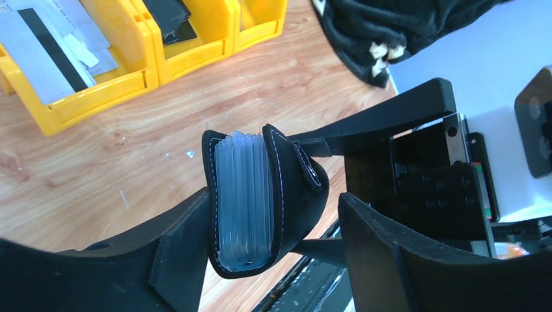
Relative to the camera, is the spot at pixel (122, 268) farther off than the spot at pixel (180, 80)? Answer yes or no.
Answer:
no
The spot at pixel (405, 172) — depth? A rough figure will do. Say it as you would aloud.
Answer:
one hundred eighty-seven millimetres
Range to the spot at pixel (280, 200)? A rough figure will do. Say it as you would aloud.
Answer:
one hundred twenty-six millimetres
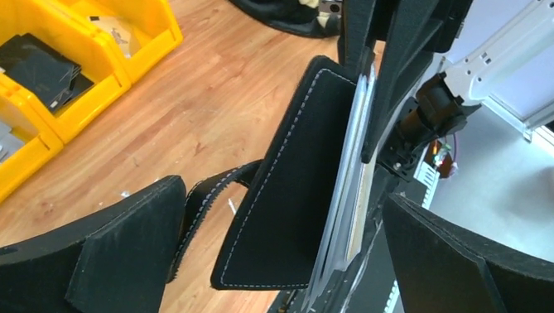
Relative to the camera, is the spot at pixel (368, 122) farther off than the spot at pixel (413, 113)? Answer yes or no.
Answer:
no
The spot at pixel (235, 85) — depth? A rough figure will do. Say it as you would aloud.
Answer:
five hundred eighty-one millimetres
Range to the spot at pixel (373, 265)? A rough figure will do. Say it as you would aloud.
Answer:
five hundred ten millimetres
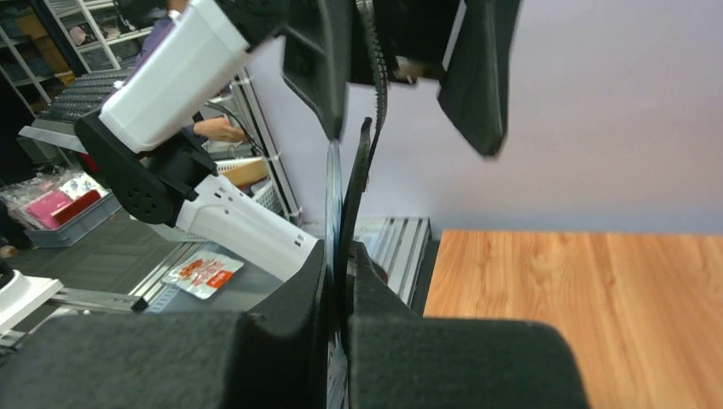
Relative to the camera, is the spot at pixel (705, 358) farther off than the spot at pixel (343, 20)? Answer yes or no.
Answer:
yes
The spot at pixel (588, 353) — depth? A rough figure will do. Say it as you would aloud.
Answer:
four hundred forty-three millimetres
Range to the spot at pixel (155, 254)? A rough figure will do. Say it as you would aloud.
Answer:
two thousand four hundred ninety-eight millimetres
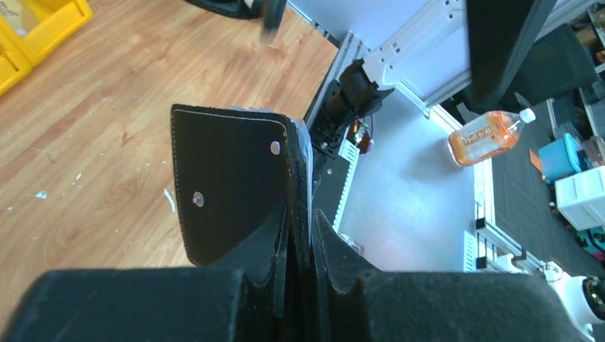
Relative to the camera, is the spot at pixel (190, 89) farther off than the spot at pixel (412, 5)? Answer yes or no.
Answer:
no
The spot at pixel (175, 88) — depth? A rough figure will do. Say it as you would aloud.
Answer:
five hundred seventeen millimetres
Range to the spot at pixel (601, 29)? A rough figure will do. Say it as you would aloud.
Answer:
four thousand four hundred sixty-five millimetres
